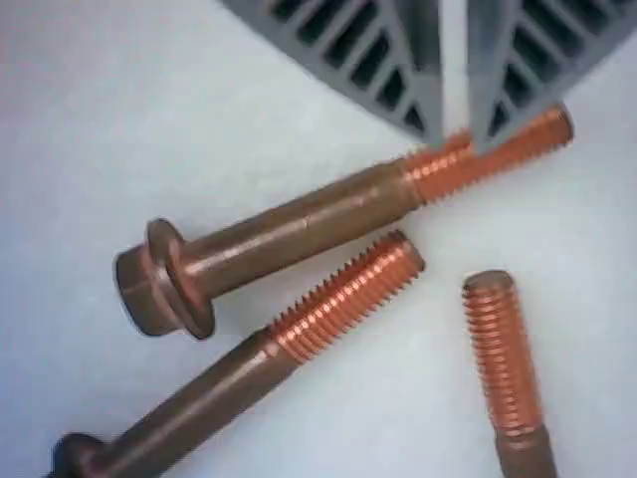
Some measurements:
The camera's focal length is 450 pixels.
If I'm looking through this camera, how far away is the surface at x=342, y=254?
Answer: It's roughly 173 mm from the lens.
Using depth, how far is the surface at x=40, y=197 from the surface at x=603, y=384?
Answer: About 229 mm, straight-line.
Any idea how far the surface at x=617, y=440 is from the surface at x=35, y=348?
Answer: Best guess: 210 mm.
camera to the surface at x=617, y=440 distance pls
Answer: 147 mm from the camera.
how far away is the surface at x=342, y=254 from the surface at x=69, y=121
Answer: About 138 mm, straight-line.
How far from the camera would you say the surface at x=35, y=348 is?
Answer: Estimated at 173 mm.
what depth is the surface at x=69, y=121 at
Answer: Depth: 203 mm.
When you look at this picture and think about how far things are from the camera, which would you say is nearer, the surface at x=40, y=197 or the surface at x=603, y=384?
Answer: Should be the surface at x=603, y=384.
